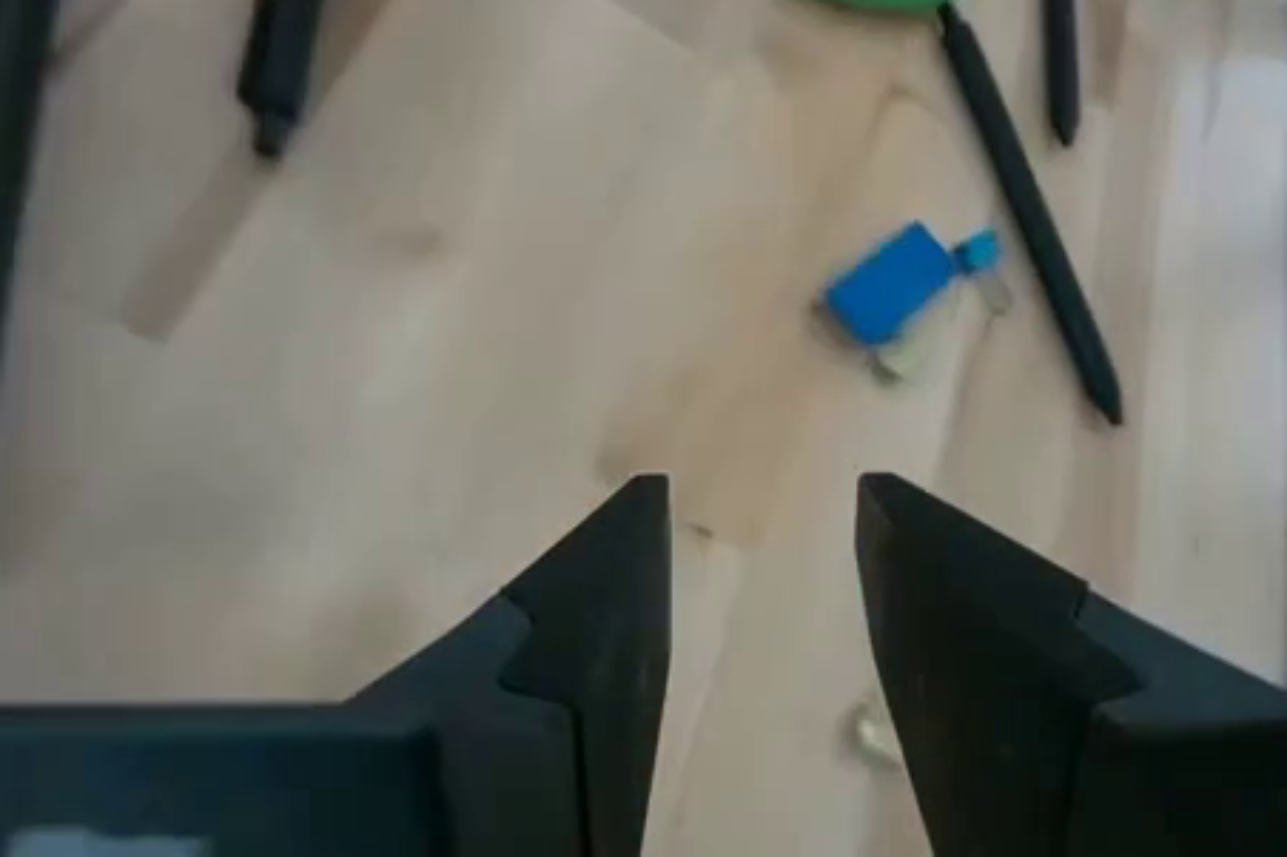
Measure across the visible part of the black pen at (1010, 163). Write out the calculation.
Real span ≈ 14.5 cm
Opposite edges: (944, 4), (1117, 422)
Span in pixels = √((1117 - 944)² + (422 - 4)²) = 452 px
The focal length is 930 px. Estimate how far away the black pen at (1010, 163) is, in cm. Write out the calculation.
Distance = focal length × real span / span in pixels = 930 × 14.5 / 452 = 29.8 cm
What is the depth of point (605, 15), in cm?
24.7
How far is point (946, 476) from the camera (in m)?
0.249
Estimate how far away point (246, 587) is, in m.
0.171
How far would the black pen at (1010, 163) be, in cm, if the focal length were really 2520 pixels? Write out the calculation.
Distance = focal length × real span / span in pixels = 2520 × 14.5 / 452 = 80.8 cm
